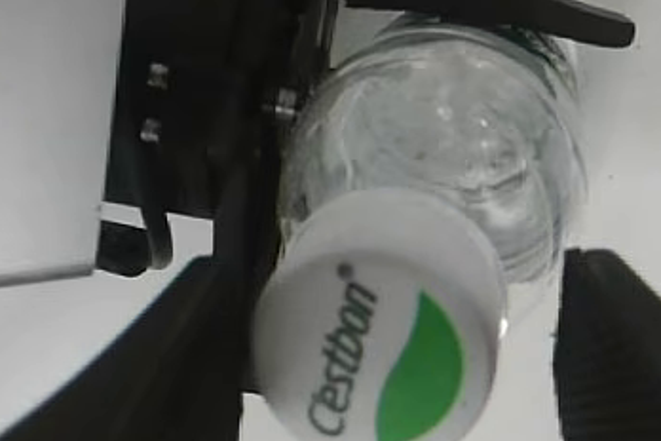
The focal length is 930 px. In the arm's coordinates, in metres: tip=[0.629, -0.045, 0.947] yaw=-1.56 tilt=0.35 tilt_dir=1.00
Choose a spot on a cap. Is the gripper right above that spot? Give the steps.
Cap: pixel (377, 352)
Going straight down, the gripper lands at: (400, 320)
Error right in the picture ~ 0.003 m
Error up in the picture ~ 0.005 m (as if seen from straight overhead; perspective puts the point's pixel below the landing spot)
Picture right, in the arm's axes = (cos(yaw), sin(yaw)) = (cos(-1.56), sin(-1.56)) = (0.011, -1.000)
Picture up, in the arm's axes = (-sin(yaw), cos(yaw)) = (1.000, 0.011)
Move = error right * picture right + error up * picture up = 0.003 * (0.011, -1.000) + 0.005 * (1.000, 0.011) = (0.005, -0.003) m
New position = tip + move = (0.629, -0.045) + (0.005, -0.003) = (0.634, -0.048) m
Distance to move = sqrt(0.005**2 + (-0.003)**2) = 0.006 m
Lined up (within 0.02 m)? 0.006 < 0.02, so yes
